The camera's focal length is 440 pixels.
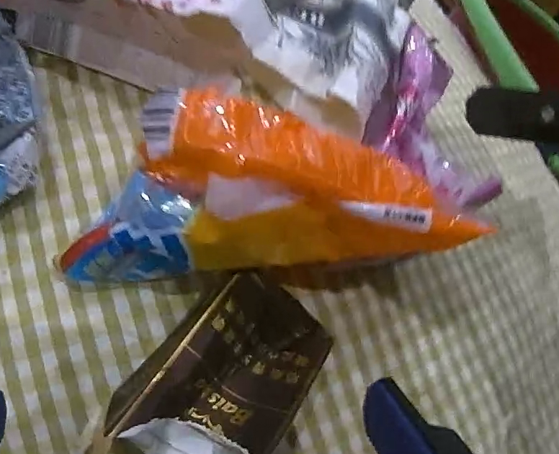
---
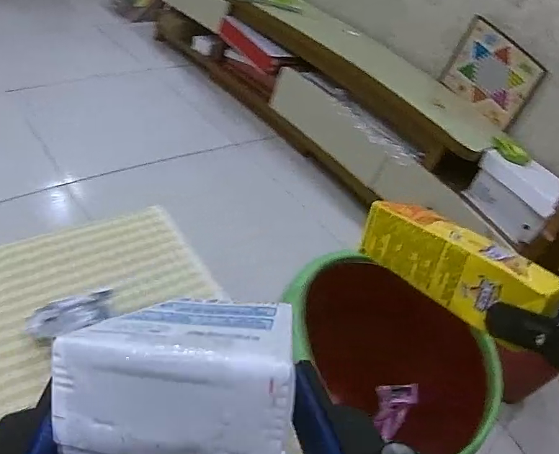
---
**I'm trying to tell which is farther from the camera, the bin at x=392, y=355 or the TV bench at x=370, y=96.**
The TV bench.

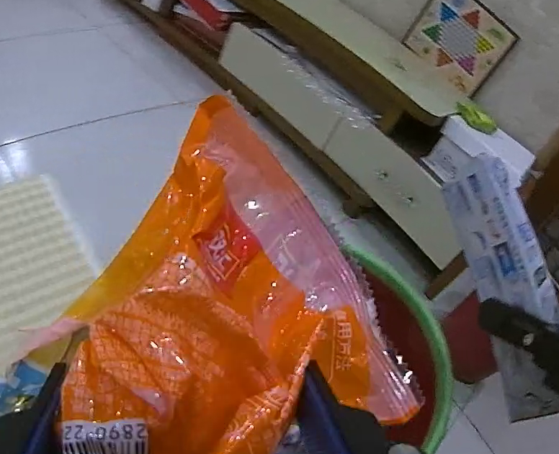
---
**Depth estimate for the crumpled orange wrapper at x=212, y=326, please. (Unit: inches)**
4.2 in.

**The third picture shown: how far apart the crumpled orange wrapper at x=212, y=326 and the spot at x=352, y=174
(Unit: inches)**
45.3 in.

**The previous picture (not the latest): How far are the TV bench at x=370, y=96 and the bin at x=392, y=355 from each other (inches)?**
35.8 in.

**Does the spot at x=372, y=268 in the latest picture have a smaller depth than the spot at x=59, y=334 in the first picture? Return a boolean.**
False

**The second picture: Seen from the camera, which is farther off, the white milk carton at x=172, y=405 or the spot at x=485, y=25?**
The spot at x=485, y=25.

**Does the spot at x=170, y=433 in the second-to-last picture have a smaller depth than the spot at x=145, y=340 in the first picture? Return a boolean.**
True

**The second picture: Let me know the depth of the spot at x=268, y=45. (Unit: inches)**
57.0 in.

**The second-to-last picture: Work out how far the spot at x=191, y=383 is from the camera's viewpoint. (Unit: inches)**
3.1 in.

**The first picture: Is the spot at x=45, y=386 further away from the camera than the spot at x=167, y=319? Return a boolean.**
False

